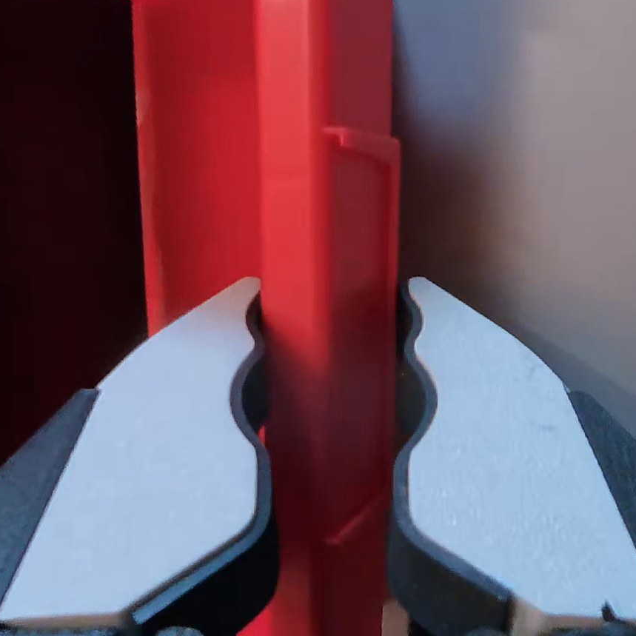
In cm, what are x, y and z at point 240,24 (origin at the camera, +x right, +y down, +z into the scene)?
(-2.0, -7.9, 16.2)

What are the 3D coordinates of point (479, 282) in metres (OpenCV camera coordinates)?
(0.040, -0.009, 0.144)

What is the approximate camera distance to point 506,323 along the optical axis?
141mm

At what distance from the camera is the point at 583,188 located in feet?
0.42

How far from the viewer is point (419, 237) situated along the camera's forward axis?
151 millimetres

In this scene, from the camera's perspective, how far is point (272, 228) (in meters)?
0.11

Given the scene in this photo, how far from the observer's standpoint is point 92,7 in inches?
6.87

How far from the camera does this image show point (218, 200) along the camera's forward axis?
17.8 centimetres

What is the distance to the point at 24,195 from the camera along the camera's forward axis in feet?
0.54

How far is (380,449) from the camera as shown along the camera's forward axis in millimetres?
130

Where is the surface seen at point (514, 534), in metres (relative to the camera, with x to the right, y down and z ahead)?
(0.024, 0.026, 0.070)

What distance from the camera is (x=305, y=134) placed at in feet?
0.34
